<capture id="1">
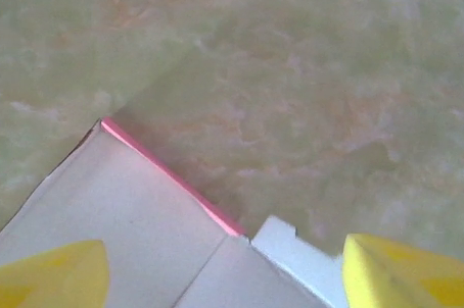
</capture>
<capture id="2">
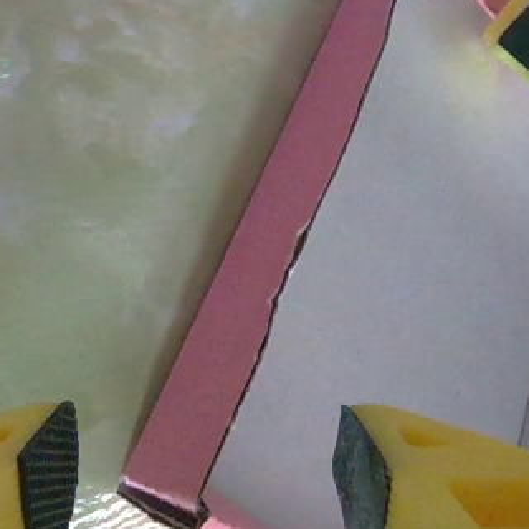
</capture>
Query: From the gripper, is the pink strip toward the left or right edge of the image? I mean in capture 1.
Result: left
